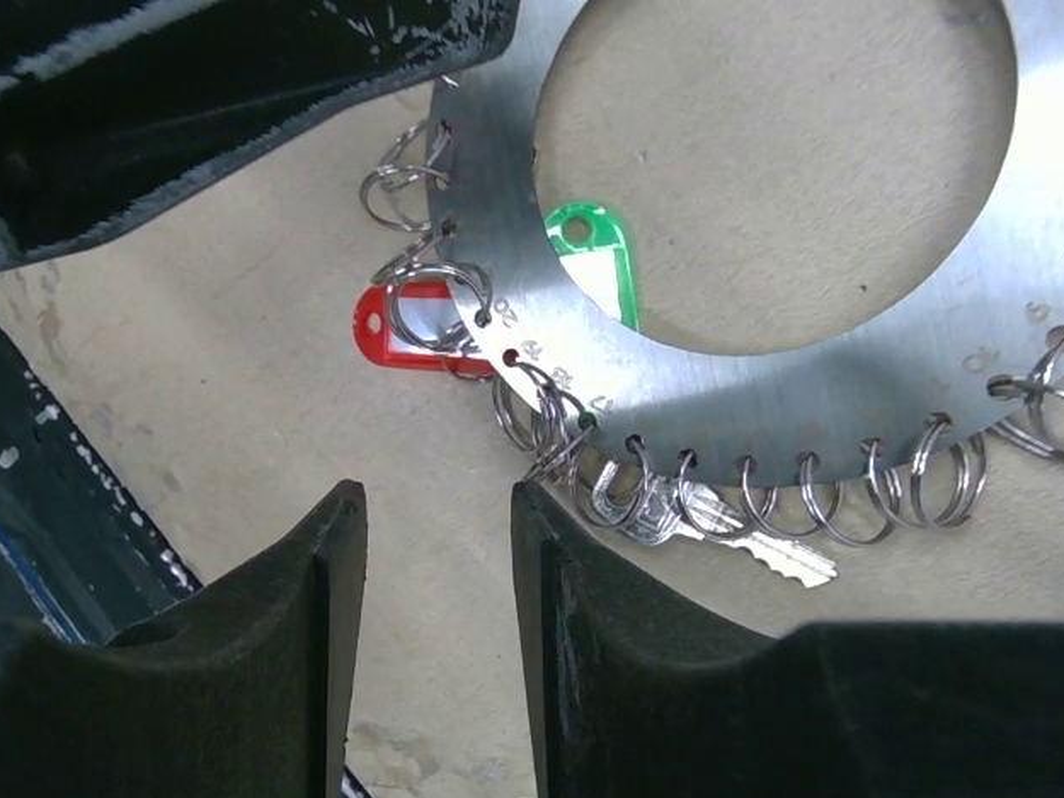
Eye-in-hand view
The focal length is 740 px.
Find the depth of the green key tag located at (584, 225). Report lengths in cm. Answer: 16.5 cm.
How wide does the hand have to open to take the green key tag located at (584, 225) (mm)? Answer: 14 mm.
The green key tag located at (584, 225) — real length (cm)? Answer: 3.2 cm.
